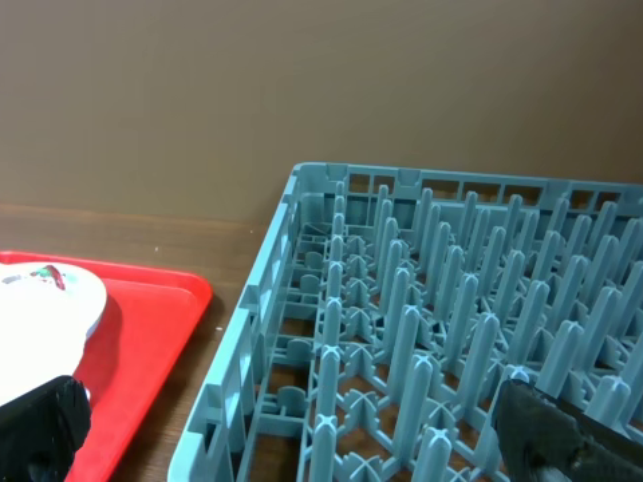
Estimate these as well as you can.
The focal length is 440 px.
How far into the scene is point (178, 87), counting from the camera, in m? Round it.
0.55 m
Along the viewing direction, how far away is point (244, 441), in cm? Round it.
27 cm
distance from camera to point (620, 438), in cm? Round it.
7 cm
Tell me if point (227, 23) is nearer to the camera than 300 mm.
No
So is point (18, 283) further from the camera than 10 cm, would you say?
Yes
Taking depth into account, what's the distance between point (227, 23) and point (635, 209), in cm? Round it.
56 cm
